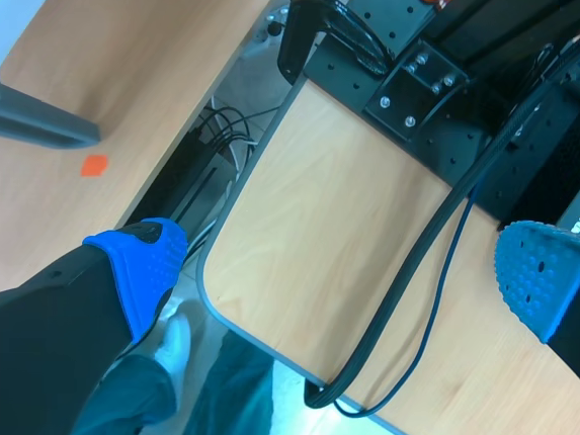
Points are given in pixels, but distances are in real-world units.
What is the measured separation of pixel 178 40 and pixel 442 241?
1.085 feet

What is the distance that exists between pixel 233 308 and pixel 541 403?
14.11 inches

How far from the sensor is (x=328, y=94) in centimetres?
38.7

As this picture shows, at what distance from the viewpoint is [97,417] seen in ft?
2.803

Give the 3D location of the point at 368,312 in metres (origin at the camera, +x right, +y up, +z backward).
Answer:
(0.083, -0.100, -0.415)

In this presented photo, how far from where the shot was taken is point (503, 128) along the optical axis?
13.27 inches

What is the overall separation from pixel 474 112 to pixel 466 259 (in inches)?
5.89

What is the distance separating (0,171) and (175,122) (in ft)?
0.564

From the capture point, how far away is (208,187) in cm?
71.2

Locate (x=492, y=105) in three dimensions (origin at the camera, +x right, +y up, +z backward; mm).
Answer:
(194, 107, -374)

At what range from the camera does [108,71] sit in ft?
1.269

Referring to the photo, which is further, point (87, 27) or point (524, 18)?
point (87, 27)

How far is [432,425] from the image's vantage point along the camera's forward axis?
0.421 meters

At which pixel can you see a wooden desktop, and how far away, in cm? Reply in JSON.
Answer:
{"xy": [321, 256], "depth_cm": 40.3}

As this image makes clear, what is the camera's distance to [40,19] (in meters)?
0.379

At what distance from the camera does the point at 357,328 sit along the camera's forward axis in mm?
412
